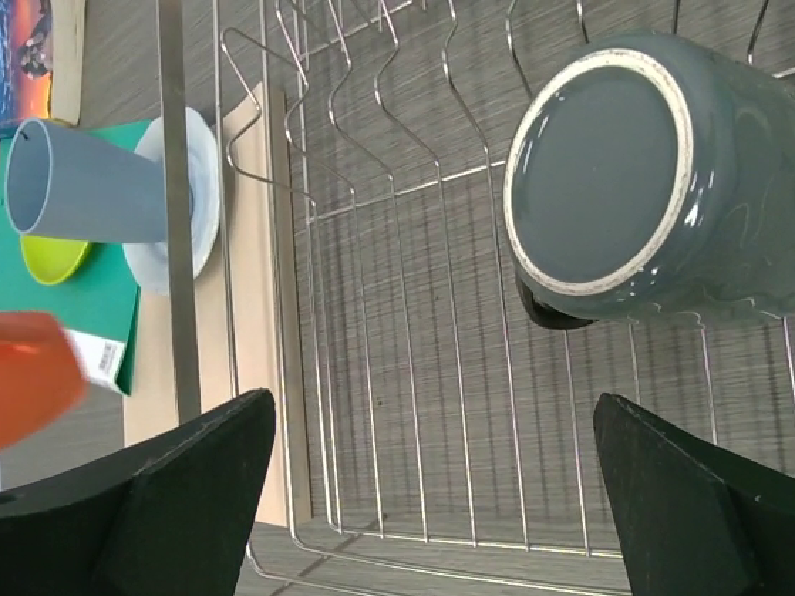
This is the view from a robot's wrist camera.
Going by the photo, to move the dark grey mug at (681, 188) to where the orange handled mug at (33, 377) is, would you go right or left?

Left

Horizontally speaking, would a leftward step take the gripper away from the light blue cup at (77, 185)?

No

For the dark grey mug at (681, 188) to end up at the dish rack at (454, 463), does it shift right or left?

Left

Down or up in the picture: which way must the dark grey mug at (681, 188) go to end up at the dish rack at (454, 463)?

Down

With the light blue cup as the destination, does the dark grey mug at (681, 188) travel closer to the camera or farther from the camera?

Farther

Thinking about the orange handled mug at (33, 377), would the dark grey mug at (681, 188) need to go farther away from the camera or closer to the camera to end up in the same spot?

Farther

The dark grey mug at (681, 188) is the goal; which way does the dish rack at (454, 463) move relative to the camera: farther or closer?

Closer

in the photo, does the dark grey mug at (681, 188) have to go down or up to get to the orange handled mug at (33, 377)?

Down

